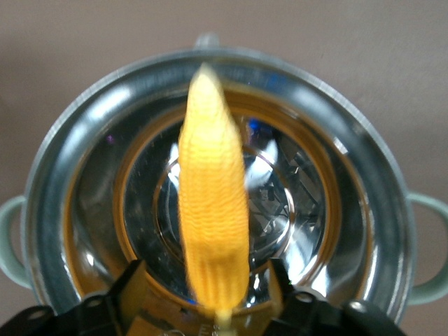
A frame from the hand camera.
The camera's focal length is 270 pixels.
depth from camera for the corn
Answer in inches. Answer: 6.5 inches
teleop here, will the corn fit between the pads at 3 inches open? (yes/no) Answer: Yes
